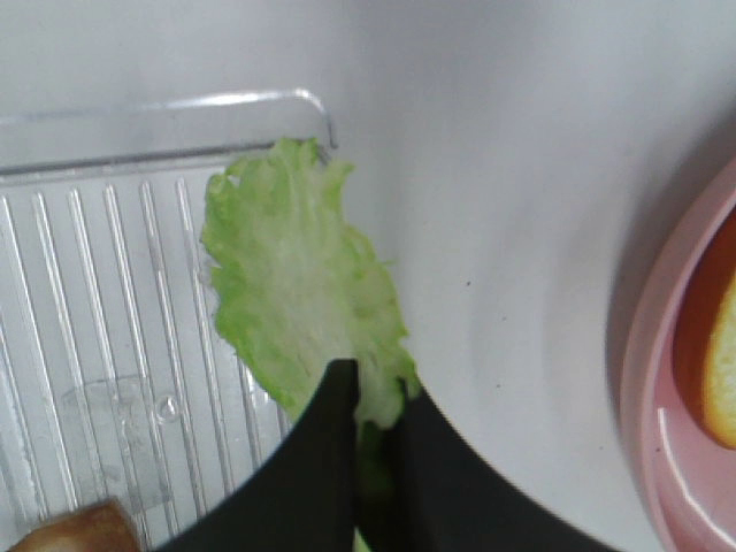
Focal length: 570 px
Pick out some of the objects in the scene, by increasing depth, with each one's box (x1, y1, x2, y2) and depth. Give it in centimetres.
1. orange bread bun: [673, 212, 736, 448]; 18.2 cm
2. clear plastic tray: [0, 89, 335, 550]; 19.4 cm
3. pink bowl: [620, 159, 736, 552]; 20.7 cm

